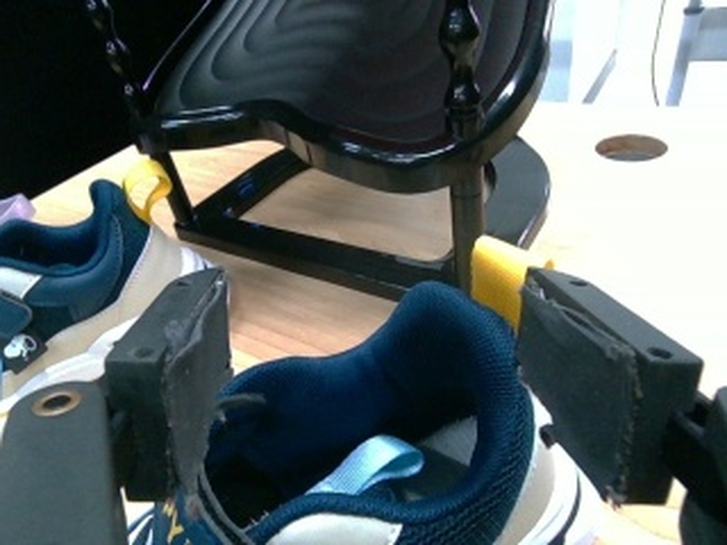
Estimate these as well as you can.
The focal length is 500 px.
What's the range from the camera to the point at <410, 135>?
23.2cm
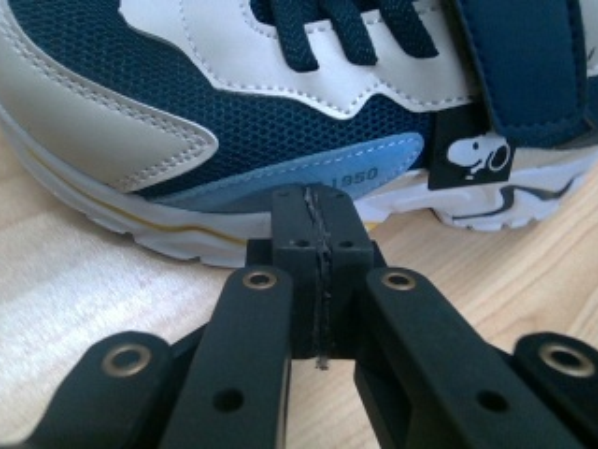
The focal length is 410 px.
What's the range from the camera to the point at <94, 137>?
8.1cm
